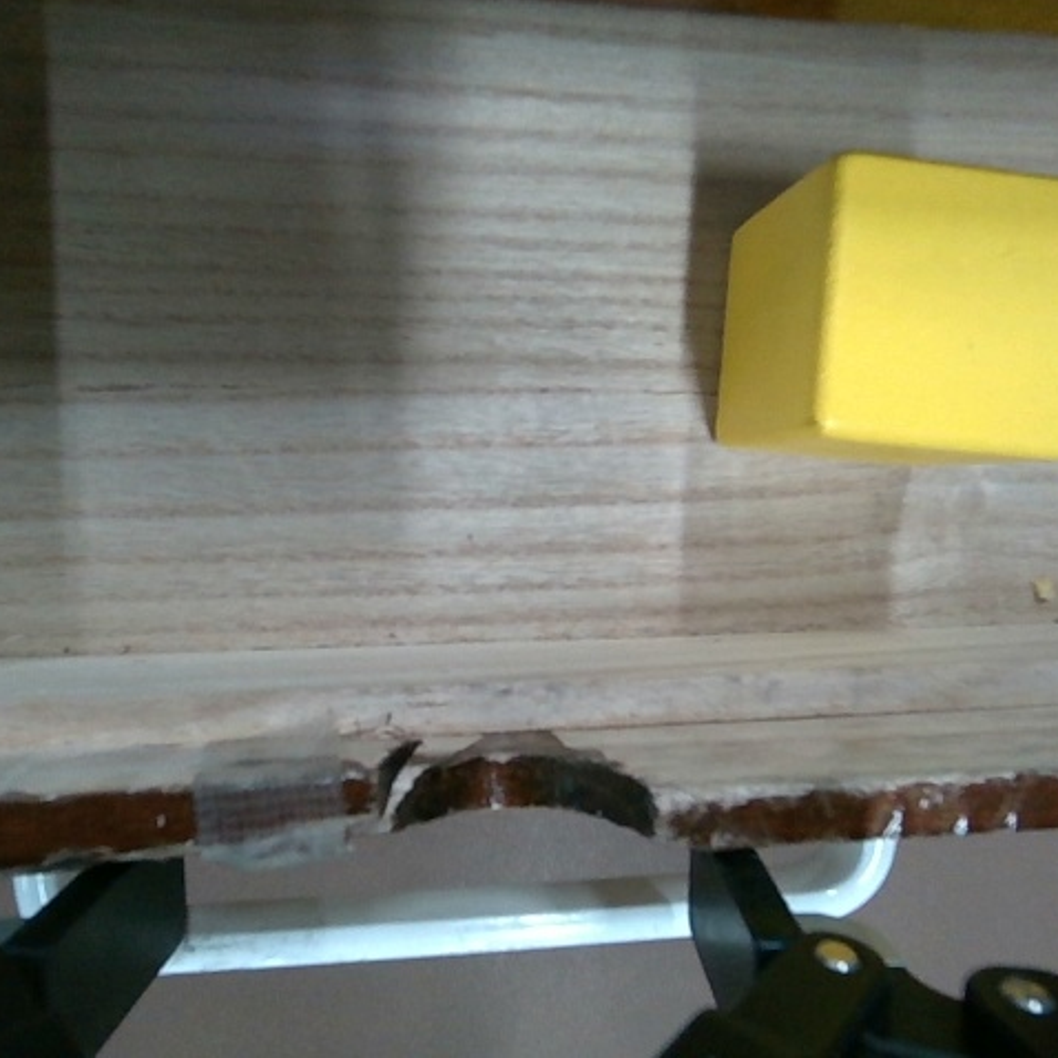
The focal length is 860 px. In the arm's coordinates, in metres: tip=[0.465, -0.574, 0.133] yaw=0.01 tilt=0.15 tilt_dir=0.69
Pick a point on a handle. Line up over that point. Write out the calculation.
Handle: at (441, 926)
Where the gripper would land: (431, 813)
Error right in the image ~ 0.001 m
Error up in the image ~ -0.017 m
Image right, in the arm's axes = (cos(yaw), sin(yaw)) = (cos(0.01), sin(0.01)) = (1.000, 0.010)
Image up, in the arm's axes = (-sin(yaw), cos(yaw)) = (-0.010, 1.000)
Move = error right * image right + error up * image up = 0.001 * (1.000, 0.010) + (-0.017) * (-0.010, 1.000) = (0.001, -0.017) m
Target = tip + move = (0.465, -0.574) + (0.001, -0.017) = (0.466, -0.591) m
Length of the move = sqrt(0.001**2 + (-0.017)**2) = 0.017 m
Already lined up (within 0.02 m)? 0.017 < 0.02, so yes
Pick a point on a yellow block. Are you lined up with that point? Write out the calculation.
Yellow block: at (913, 306)
Where the gripper would land: (431, 813)
Error right in the image ~ 0.083 m
Error up in the image ~ 0.101 m
Image right, in the arm's axes = (cos(yaw), sin(yaw)) = (cos(0.01), sin(0.01)) = (1.000, 0.010)
Image up, in the arm's axes = (-sin(yaw), cos(yaw)) = (-0.010, 1.000)
Move = error right * image right + error up * image up = 0.083 * (1.000, 0.010) + 0.101 * (-0.010, 1.000) = (0.082, 0.102) m
Target = tip + move = (0.465, -0.574) + (0.082, 0.102) = (0.547, -0.472) m
Length of the move = sqrt(0.082**2 + 0.102**2) = 0.131 m
Lined up (within 0.02 m)? 0.131 >= 0.02, so no
